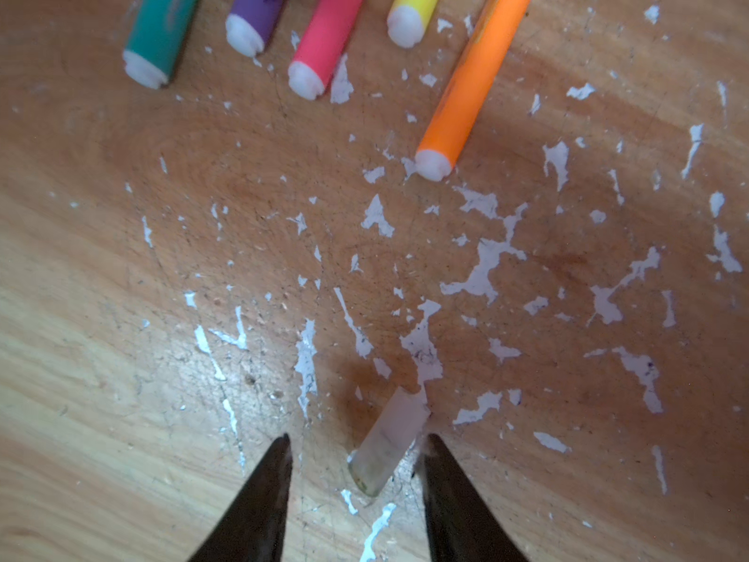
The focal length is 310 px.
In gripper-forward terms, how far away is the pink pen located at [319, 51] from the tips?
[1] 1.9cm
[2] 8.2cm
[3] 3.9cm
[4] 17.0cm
[2]

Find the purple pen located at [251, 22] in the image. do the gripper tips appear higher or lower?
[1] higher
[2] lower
[2]

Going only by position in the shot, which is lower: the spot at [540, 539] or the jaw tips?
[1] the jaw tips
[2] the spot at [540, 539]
[2]

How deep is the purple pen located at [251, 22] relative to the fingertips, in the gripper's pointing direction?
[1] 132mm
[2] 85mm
[2]

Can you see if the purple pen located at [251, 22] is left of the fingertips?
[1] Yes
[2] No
[1]

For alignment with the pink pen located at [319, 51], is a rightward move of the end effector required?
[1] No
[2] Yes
[1]

